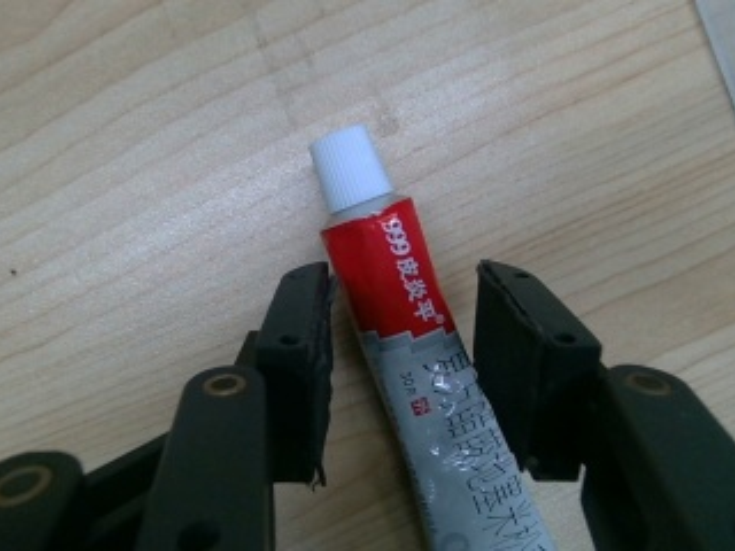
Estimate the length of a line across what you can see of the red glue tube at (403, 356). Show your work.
Real span ≈ 1.7 cm
Edges: (372, 369), (457, 334)
Apparent span = sqrt((457 - 372)^2 + (369 - 334)^2) = 92 px
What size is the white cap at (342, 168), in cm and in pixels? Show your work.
Real span ≈ 1.3 cm
Edges: (319, 177), (377, 156)
Apparent span = sqrt((377 - 319)^2 + (177 - 156)^2) = 62 px
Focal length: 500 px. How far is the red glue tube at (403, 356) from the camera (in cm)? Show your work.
Depth = focal length * real span / apparent span = 500 * 1.7 / 92 = 9.2 cm
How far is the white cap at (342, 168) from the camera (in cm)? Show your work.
Depth = focal length * real span / apparent span = 500 * 1.3 / 62 = 10.5 cm
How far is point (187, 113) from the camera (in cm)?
11.9
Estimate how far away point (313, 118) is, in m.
0.120
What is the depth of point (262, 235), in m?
0.121
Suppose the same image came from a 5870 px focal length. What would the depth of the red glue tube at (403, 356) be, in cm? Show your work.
Depth = focal length * real span / apparent span = 5870 * 1.7 / 92 = 108.5 cm
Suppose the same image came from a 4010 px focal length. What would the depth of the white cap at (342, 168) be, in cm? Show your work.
Depth = focal length * real span / apparent span = 4010 * 1.3 / 62 = 84.1 cm
